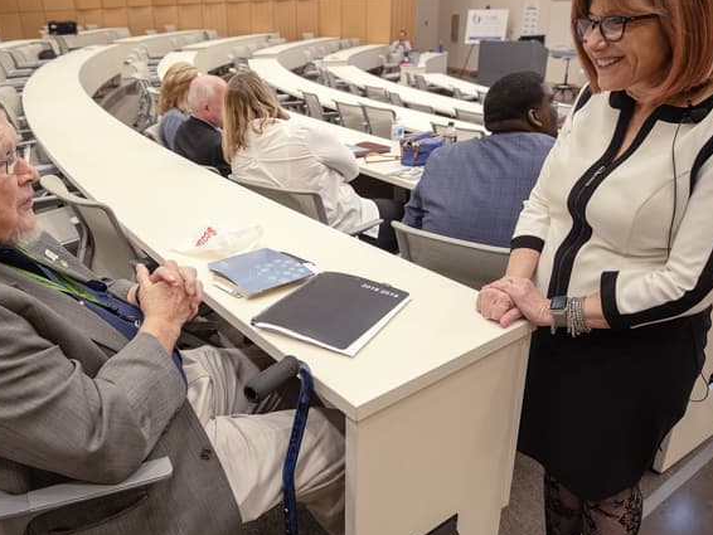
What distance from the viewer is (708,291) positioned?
3.65 ft

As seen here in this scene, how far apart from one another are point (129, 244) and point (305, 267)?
2.37 feet

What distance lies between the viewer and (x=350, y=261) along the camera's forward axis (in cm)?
157

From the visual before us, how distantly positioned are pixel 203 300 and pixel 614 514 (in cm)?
107

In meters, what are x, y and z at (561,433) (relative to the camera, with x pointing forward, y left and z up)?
(1.38, -0.46, -0.38)

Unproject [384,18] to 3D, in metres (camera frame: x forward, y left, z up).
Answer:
(11.57, -0.53, 4.86)

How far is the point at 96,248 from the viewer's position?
2.15 metres

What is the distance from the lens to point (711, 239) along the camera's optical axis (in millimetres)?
1079

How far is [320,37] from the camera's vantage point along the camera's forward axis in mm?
12877

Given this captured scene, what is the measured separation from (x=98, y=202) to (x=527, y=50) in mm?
8140

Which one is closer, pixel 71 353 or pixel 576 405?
pixel 71 353

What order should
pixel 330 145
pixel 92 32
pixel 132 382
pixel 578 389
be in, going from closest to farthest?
pixel 132 382, pixel 578 389, pixel 330 145, pixel 92 32

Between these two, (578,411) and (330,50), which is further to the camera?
(330,50)

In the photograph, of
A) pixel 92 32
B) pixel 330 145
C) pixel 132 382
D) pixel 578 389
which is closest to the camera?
pixel 132 382

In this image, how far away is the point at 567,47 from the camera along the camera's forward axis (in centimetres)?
1037

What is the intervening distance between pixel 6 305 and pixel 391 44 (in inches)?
456

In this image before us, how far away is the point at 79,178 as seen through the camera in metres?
2.36

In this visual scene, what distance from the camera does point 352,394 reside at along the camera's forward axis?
1037mm

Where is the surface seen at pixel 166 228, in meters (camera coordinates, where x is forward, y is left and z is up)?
(1.83, 0.60, 0.12)

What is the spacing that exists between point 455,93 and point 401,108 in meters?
3.06

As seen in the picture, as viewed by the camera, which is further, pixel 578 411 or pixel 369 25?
pixel 369 25

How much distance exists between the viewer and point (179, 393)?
3.70 feet

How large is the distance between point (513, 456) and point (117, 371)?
916 millimetres
